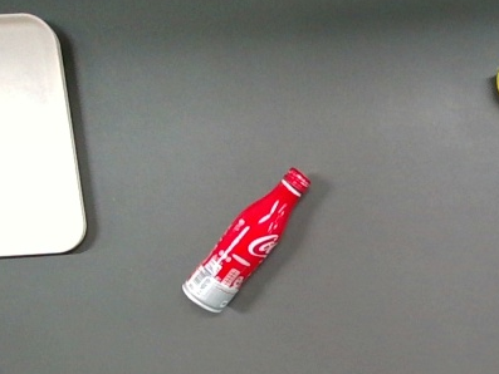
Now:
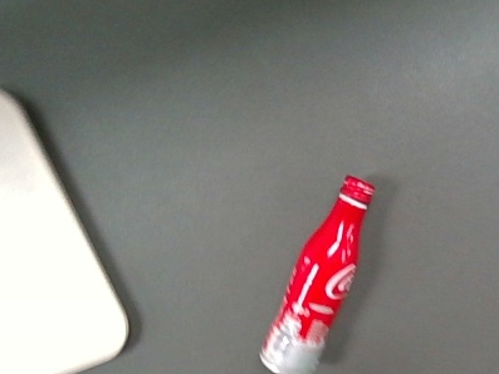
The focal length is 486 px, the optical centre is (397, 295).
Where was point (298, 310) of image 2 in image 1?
[223, 257]
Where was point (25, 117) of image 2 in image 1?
[60, 48]
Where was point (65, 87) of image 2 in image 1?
[100, 36]
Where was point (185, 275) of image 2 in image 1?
[145, 206]
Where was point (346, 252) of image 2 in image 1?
[274, 224]
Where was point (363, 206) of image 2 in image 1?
[298, 193]
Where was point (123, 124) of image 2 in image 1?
[135, 78]
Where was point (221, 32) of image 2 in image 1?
[232, 35]
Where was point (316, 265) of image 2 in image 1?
[247, 227]
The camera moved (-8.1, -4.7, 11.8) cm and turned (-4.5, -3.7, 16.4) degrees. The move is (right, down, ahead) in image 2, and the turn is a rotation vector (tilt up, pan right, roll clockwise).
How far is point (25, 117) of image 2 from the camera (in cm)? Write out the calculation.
In image 1: (60, 48)
Lens distortion: too large to triangulate
Estimated depth ≈ 43.7 cm
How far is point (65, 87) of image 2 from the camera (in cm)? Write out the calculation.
In image 1: (100, 36)
Lens distortion: too large to triangulate
Estimated depth ≈ 43.4 cm
